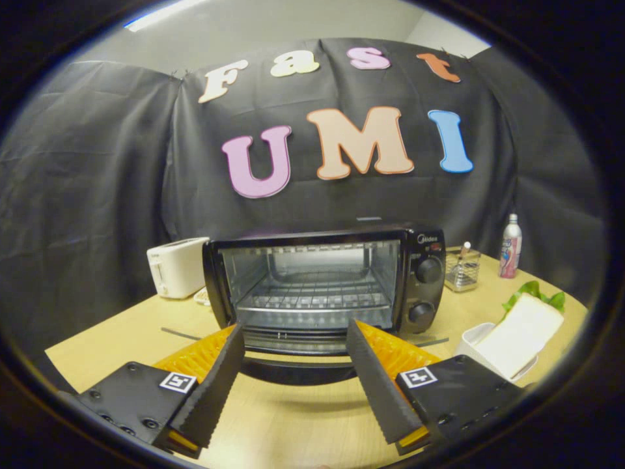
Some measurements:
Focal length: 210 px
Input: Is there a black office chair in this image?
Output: Nope
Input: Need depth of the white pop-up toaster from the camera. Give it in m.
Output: 0.474 m
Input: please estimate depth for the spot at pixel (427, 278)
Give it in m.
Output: 0.239 m
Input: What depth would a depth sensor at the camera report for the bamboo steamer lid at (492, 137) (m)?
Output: Not in frame
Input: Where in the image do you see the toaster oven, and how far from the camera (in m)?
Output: (325, 284), 0.448 m
